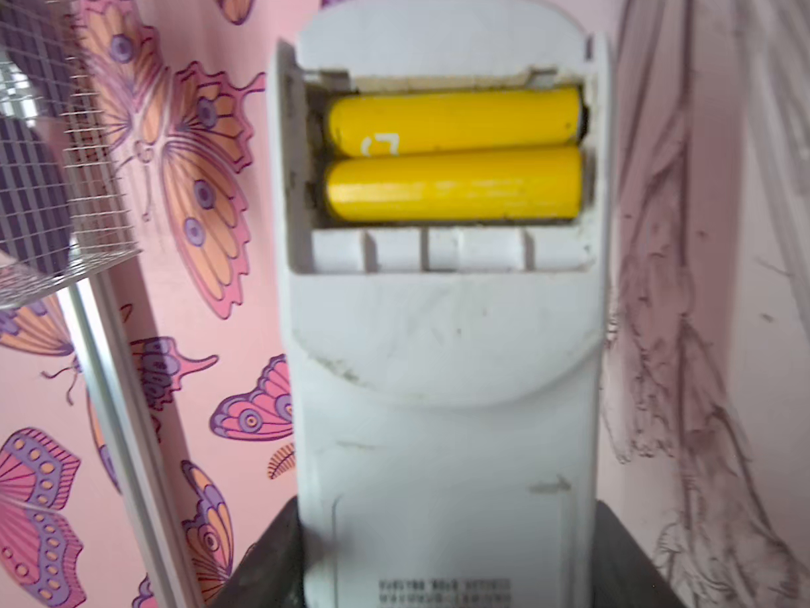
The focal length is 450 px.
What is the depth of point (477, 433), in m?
0.077
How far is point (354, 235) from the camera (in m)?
0.075
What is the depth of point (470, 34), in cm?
7.0
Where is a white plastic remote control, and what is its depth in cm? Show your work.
Position in the image: (440, 378)
Edges: (281, 332), (606, 332)
Span in pixels = 606 - 281 = 325 px
Physical span ≈ 5.4 cm
Depth = focal length * physical span / span in pixels = 450 * 5.4 / 325 = 7.5 cm
